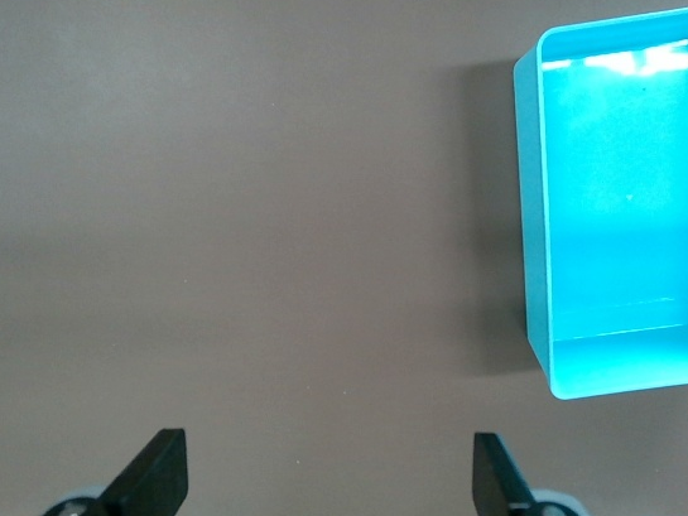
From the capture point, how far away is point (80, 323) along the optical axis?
55.5cm

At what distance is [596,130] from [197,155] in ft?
1.316

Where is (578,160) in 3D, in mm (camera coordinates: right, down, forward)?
(238, -98, 483)

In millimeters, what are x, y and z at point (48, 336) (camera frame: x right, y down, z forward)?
(-333, 89, 561)

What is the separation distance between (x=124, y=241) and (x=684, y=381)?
1.868ft

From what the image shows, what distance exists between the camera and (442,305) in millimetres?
528

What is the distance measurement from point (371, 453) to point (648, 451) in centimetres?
33.0

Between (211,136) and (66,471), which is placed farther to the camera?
(66,471)

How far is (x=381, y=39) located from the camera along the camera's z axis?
467 mm

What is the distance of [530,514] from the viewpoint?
0.103m

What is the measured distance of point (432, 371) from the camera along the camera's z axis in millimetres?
548

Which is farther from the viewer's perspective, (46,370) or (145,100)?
(46,370)

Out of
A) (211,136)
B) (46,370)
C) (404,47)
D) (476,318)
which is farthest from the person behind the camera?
(46,370)

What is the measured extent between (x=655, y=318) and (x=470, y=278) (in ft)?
0.694

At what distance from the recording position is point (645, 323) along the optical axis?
51.8 cm

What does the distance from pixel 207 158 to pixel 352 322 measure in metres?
0.230

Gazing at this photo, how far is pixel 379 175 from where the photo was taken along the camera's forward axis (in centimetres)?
49.8

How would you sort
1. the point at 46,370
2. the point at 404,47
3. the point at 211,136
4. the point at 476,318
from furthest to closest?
the point at 46,370 > the point at 476,318 > the point at 211,136 > the point at 404,47

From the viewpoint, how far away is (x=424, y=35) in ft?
1.522

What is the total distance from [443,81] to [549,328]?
10.06 inches

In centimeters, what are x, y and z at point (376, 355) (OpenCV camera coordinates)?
(3.7, 10.9, 54.6)

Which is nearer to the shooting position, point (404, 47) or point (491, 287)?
point (404, 47)

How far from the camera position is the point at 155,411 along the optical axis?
57.8 centimetres
